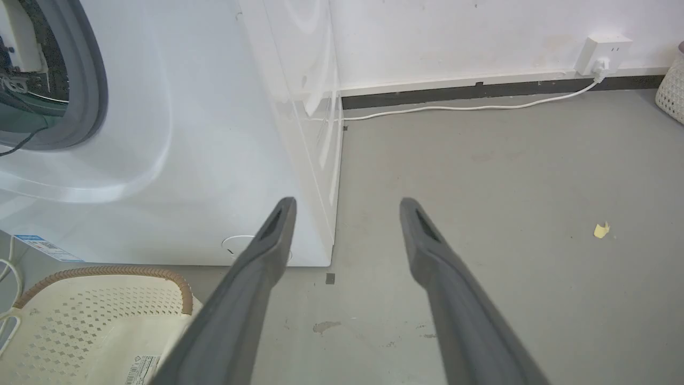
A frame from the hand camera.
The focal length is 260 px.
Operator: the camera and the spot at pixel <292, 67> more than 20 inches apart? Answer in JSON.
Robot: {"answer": false}
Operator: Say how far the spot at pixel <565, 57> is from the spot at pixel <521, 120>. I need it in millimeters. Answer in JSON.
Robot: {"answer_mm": 198}
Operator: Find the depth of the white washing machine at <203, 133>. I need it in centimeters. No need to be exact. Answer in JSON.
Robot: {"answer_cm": 25}
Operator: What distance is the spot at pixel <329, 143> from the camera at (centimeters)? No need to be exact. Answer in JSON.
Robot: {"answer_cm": 52}
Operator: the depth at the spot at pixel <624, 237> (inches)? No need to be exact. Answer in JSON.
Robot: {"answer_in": 18}
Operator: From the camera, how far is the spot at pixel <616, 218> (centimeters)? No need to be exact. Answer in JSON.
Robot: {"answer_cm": 48}
